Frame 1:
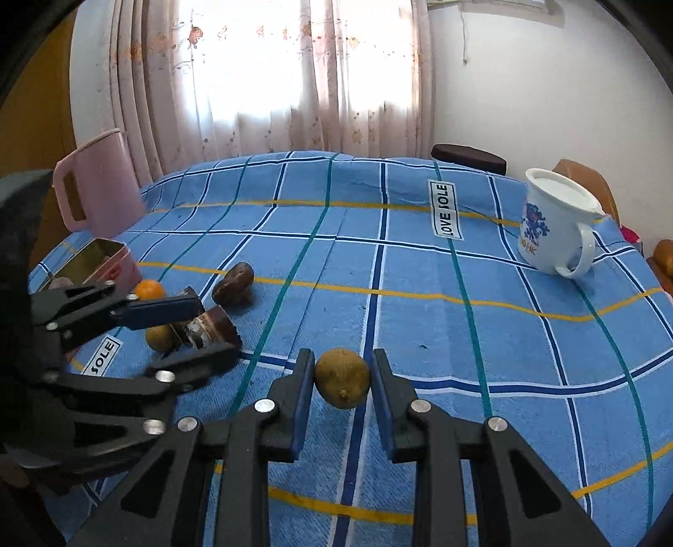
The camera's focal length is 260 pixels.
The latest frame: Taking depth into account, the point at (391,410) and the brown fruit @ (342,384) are 1.3 in apart.
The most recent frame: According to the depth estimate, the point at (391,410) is 3.1 in from the camera.
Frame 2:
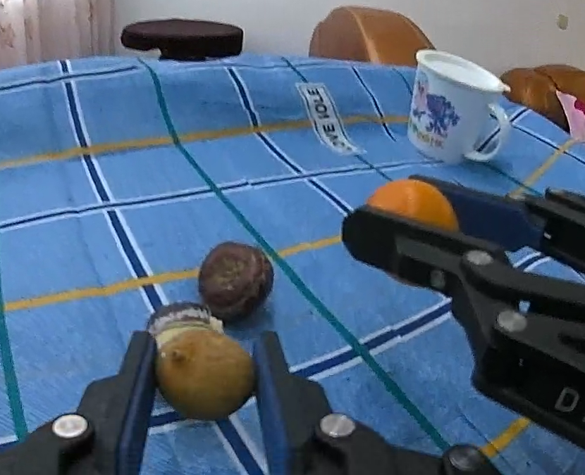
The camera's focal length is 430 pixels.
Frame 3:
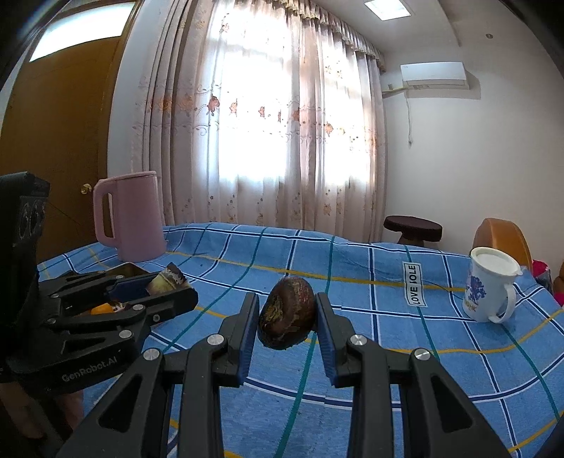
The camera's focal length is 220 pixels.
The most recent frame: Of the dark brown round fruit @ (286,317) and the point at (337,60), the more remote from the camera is the point at (337,60).
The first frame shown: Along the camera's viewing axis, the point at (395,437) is 2.7 in out.
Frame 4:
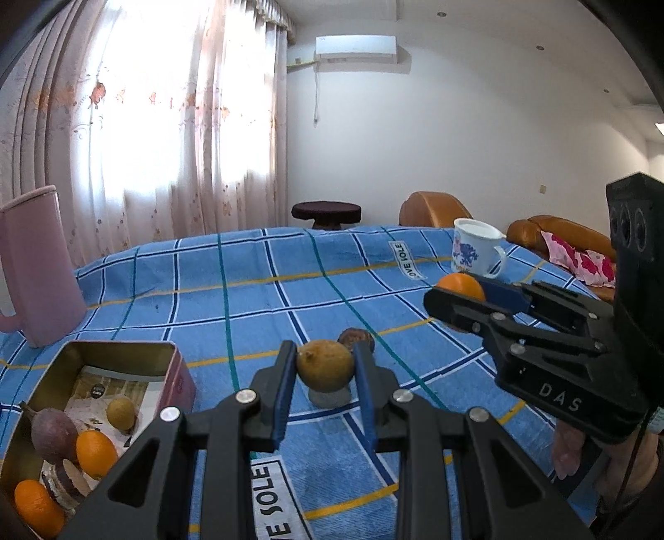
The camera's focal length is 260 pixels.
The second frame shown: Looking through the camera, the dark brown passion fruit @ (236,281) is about 7.7 in away.
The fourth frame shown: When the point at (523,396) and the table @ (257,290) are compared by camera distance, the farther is the table @ (257,290).
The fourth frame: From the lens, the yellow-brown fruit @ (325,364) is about 4.2 in away.
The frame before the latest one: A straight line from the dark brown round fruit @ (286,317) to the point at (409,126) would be 105.0 in long.
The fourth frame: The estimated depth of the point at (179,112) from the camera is 37.5 in.
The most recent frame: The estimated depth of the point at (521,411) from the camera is 6.1 in.
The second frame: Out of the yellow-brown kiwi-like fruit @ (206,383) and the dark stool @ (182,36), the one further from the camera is the dark stool.
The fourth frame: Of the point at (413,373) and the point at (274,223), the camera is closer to the point at (413,373).
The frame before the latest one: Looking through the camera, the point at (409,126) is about 74.9 in away.
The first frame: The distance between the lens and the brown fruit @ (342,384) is 4.2 in.
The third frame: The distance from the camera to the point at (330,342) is 3.0 in.
